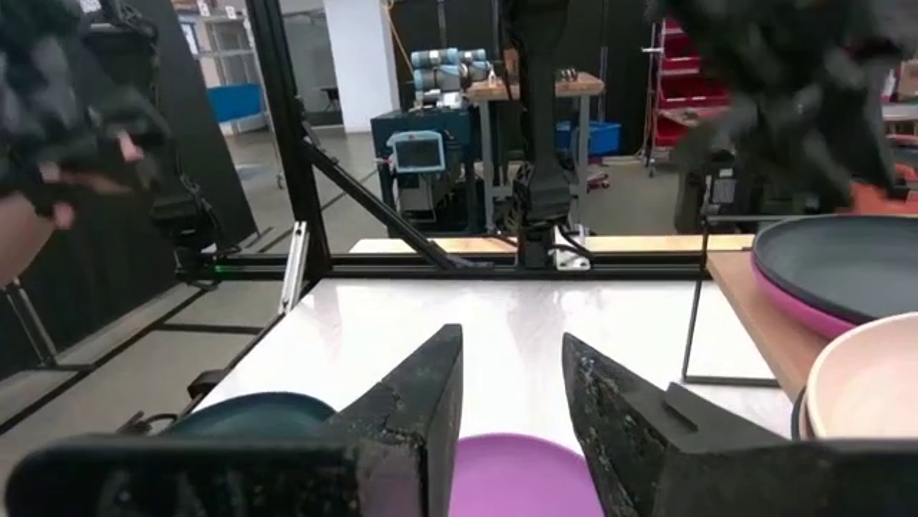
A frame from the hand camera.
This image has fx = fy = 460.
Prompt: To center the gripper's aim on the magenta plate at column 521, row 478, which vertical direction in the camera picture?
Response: down

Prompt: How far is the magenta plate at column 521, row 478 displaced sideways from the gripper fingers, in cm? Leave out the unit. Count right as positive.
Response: +3.8

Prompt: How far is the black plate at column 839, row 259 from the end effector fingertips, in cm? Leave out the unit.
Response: 35.3

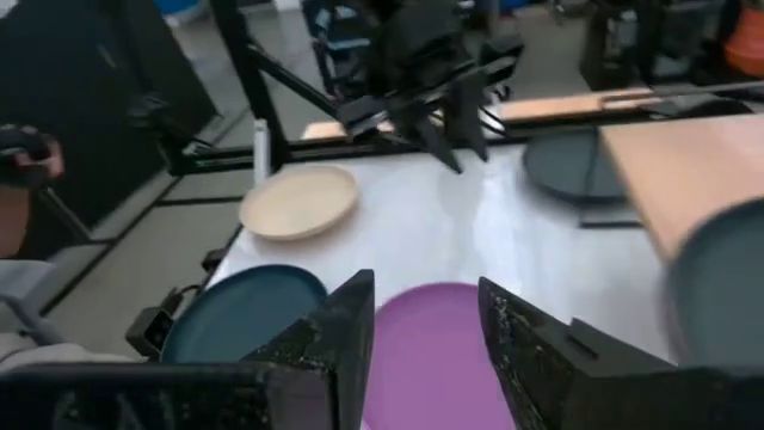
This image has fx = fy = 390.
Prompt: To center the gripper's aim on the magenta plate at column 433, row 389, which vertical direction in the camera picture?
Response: down

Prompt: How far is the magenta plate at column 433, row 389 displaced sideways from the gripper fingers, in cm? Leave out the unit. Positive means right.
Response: +3.7

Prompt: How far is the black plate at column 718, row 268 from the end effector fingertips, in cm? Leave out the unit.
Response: 22.6

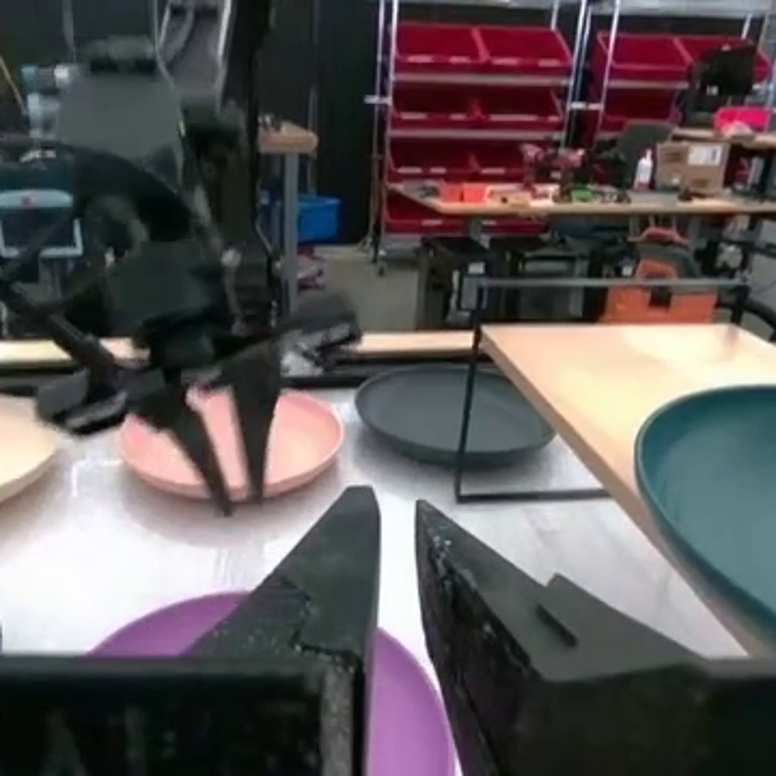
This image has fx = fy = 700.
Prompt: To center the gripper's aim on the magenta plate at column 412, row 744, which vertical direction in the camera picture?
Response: down

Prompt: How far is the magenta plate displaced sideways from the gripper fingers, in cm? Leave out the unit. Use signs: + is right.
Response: +3.5

